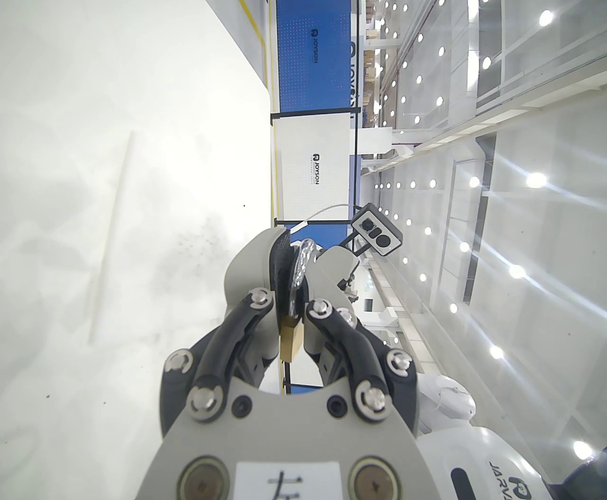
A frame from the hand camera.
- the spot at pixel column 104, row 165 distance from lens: 18.6 centimeters
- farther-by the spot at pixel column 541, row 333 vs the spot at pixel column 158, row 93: 404.7 centimeters
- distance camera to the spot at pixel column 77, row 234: 16.9 centimeters
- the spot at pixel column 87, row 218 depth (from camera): 17.6 centimeters
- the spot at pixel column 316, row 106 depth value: 275.3 centimeters
